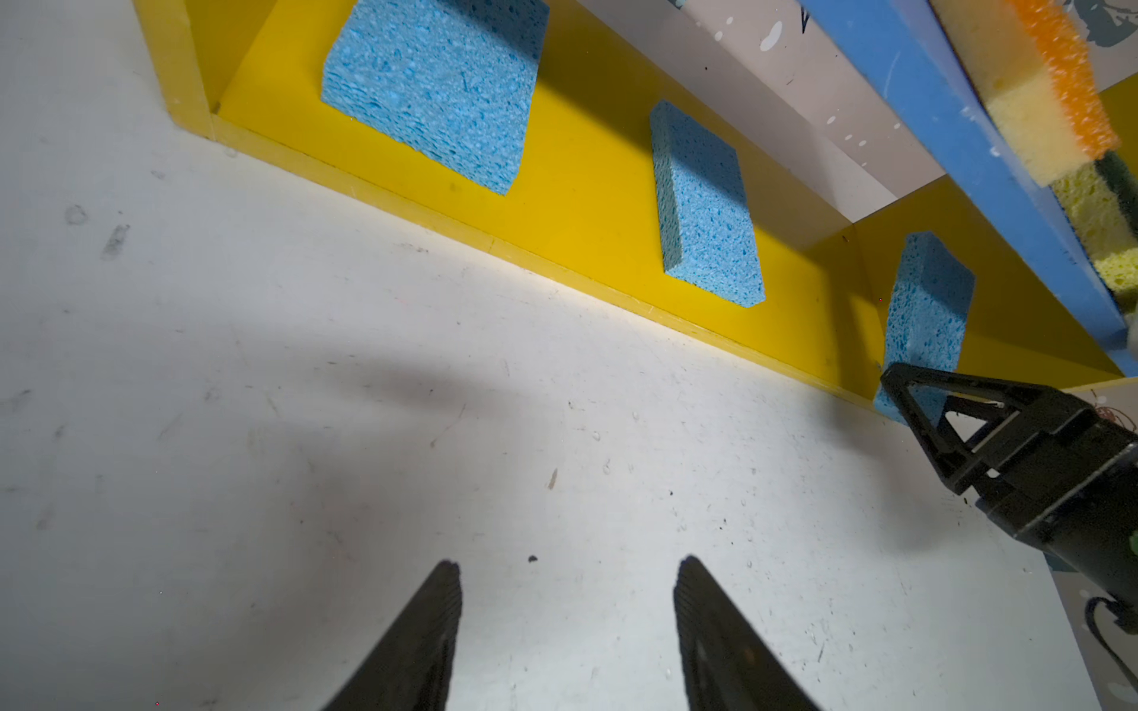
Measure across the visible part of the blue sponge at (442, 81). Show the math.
Physical size ~ 8.4 cm
Opposite edges: (327, 59), (531, 99)
Apparent size = sqrt((531 - 327)**2 + (99 - 59)**2) = 208 px
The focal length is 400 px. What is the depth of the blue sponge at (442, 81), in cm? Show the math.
Depth = focal length * physical size / apparent size = 400 * 8.4 / 208 = 16.2 cm
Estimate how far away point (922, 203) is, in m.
0.380
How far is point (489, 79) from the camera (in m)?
0.179
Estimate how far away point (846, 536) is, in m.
0.269
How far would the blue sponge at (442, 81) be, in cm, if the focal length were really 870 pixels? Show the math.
Depth = focal length * physical size / apparent size = 870 * 8.4 / 208 = 35.1 cm
